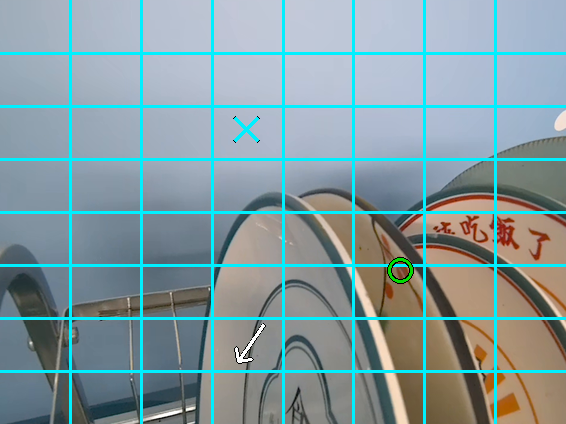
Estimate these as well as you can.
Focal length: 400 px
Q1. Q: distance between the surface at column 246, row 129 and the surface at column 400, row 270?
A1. 23.7 cm

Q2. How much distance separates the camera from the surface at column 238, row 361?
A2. 20.0 cm

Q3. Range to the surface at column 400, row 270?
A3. 10.4 cm

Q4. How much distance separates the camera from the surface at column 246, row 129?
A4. 32.2 cm

